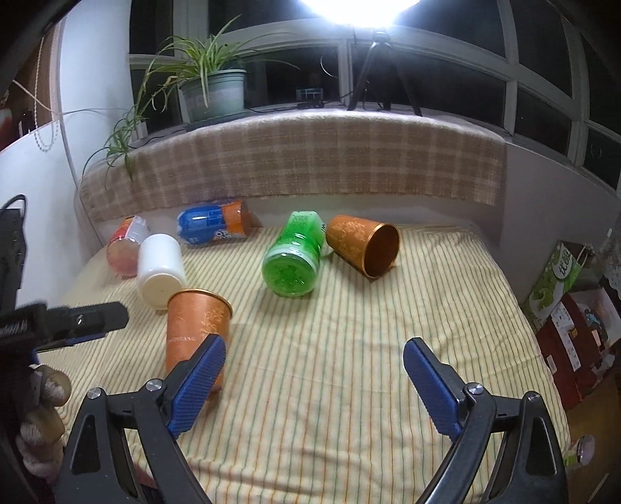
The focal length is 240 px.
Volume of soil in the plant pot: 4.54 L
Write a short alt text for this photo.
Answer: A robot gripper faces a striped cloth with cups and bottles on it, below a windowsill with a potted plant and a bright lamp.
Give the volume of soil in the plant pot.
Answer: 4.54 L
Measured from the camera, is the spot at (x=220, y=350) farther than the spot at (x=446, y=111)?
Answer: No
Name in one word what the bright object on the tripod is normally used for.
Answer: Lighting
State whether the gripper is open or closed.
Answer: It is open
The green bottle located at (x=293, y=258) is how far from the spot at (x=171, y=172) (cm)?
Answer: 30.5
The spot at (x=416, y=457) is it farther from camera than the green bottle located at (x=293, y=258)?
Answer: No
